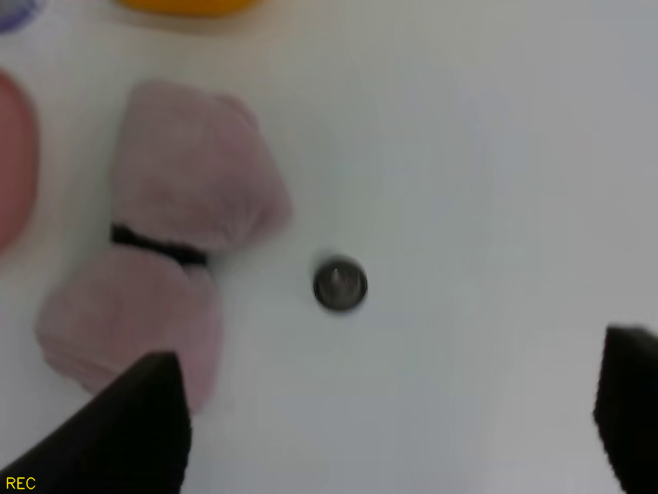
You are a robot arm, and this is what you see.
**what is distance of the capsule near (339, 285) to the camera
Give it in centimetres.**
About 40 cm

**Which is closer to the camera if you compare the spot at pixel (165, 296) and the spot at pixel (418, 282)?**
The spot at pixel (165, 296)

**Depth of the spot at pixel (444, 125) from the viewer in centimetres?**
About 43 cm

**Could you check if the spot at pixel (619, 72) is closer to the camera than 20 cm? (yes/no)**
No

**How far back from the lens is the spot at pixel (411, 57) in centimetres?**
About 44 cm

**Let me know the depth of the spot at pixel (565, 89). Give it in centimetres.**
About 44 cm

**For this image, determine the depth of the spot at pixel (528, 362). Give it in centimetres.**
About 40 cm

